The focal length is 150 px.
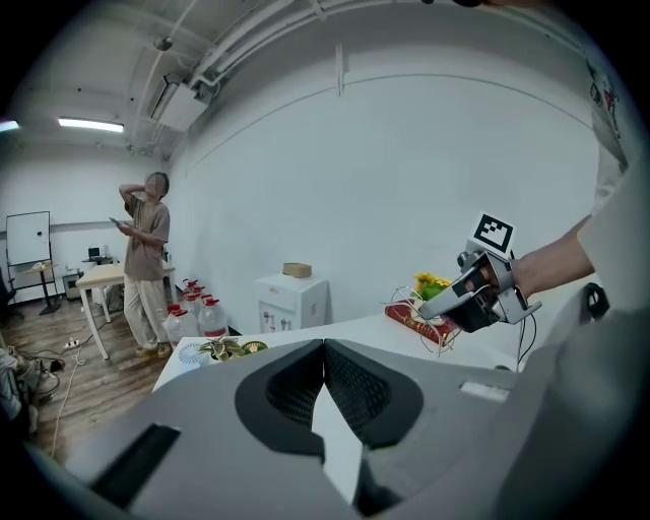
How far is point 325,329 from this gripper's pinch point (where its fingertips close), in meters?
0.45

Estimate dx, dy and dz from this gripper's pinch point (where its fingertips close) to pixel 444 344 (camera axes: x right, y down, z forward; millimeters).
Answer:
(377, 216, 279)

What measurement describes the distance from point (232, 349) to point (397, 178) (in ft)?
3.11

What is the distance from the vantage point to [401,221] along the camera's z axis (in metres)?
0.71

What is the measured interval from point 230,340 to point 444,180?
104.3 centimetres

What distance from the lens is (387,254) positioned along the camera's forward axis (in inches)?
29.99

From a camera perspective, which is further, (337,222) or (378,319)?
(337,222)

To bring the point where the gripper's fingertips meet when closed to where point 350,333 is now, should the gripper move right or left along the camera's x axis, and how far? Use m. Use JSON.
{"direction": "right", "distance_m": 0.080}

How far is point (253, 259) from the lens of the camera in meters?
1.20

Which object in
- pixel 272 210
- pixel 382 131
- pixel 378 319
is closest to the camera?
pixel 378 319

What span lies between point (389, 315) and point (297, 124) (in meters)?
1.36

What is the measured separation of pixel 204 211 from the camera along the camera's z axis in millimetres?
1552

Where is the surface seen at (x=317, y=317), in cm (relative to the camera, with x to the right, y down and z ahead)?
(-4.3, 31.2, 83.2)

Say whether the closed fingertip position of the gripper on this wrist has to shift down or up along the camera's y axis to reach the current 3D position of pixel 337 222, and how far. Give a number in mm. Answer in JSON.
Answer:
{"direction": "up", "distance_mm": 275}

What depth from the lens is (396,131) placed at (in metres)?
0.65

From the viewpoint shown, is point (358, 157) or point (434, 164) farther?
point (358, 157)

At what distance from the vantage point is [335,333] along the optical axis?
495mm

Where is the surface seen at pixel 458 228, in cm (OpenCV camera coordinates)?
(63.9, -16.2, 59.5)

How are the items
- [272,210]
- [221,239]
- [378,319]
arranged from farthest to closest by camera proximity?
[221,239]
[272,210]
[378,319]

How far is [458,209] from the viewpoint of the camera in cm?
58.4

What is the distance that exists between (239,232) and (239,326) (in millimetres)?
978

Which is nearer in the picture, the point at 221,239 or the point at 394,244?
the point at 394,244

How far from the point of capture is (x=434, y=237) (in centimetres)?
65.3

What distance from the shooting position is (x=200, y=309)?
45.78 inches

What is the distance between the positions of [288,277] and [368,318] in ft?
1.42

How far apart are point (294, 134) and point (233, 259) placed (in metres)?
1.19

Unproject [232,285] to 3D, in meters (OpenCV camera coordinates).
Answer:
(-0.926, 0.242, 1.391)
